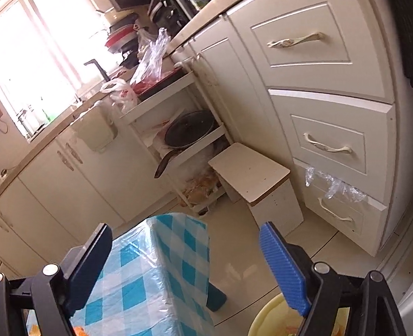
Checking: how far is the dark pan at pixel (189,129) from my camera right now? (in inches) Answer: About 39.6 in.
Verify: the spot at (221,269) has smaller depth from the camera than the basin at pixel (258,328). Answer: no
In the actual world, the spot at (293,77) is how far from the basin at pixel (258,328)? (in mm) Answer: ~510 mm
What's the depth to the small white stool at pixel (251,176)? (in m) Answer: The small white stool at pixel (251,176) sits about 0.709 m away.
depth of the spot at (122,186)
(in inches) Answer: About 44.6 in.
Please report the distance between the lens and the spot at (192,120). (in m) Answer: Looks like 1.024 m.
